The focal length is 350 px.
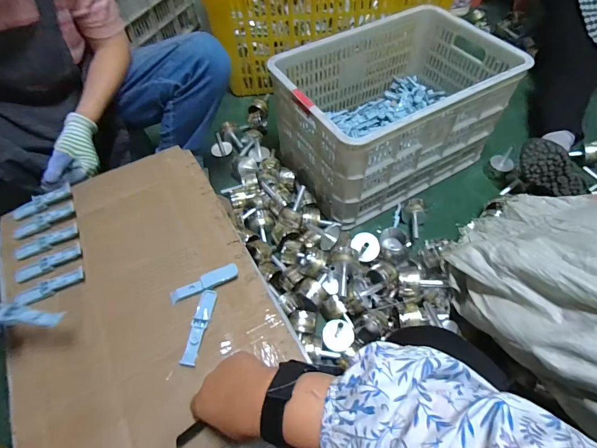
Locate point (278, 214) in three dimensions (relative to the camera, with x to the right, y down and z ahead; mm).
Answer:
(-51, -25, 865)

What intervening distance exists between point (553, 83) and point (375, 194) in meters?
0.797

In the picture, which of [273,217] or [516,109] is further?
[516,109]

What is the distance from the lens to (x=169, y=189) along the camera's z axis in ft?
1.979

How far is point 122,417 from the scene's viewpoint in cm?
41.4

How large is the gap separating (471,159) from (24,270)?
3.550 ft

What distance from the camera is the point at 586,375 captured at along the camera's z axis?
0.484 meters

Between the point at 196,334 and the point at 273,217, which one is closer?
the point at 196,334

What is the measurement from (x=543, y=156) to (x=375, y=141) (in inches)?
18.40

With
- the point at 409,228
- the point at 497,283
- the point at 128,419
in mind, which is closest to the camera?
the point at 128,419

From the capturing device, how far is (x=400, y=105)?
3.500 feet

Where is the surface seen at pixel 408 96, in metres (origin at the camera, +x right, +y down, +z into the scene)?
(0.346, -0.403, 1.082)

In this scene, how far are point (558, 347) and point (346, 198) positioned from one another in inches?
18.44

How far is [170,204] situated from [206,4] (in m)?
0.748

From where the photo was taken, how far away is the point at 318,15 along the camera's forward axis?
3.360 ft

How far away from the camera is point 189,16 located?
141.5cm

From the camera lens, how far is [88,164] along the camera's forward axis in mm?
633

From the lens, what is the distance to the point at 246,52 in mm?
1102

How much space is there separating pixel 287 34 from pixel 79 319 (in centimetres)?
95.9

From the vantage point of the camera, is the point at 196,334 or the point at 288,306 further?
the point at 288,306

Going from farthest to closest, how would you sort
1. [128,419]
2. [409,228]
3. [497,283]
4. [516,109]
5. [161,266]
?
[516,109] > [409,228] > [497,283] > [161,266] > [128,419]

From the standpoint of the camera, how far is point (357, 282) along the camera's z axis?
758 mm

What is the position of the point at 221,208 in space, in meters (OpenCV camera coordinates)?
(-0.130, -0.027, 0.581)
